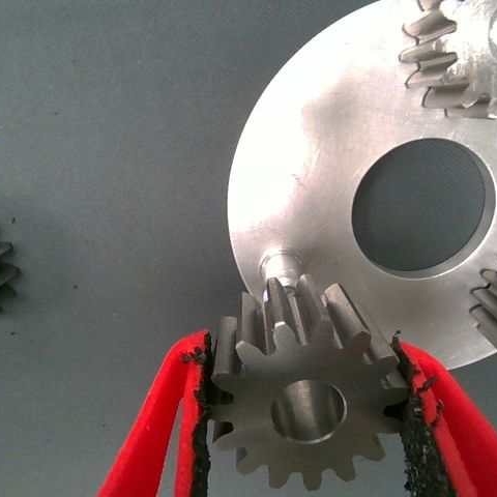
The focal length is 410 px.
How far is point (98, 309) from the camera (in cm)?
17.0
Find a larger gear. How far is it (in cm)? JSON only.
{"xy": [308, 373], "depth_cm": 7.9}
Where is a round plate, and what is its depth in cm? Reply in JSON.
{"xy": [338, 108], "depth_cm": 13.8}
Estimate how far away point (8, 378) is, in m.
0.182
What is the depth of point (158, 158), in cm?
14.9
